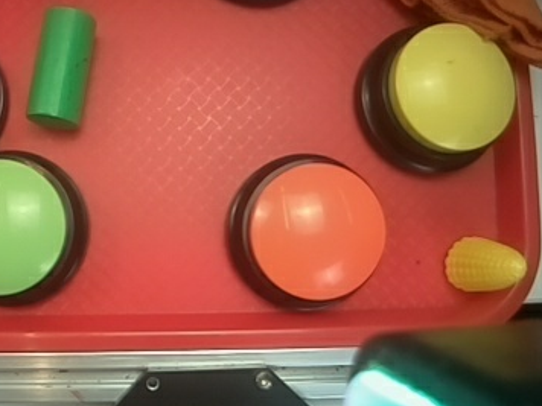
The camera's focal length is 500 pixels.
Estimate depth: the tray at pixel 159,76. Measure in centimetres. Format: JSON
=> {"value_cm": 32.0}
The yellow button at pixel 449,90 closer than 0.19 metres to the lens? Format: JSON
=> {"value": false}
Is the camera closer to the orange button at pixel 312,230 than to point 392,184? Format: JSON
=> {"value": true}
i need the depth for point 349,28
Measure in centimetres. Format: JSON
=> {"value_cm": 35.2}
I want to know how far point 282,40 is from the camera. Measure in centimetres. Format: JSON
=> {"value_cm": 34.1}
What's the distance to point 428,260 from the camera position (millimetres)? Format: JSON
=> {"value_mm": 343}
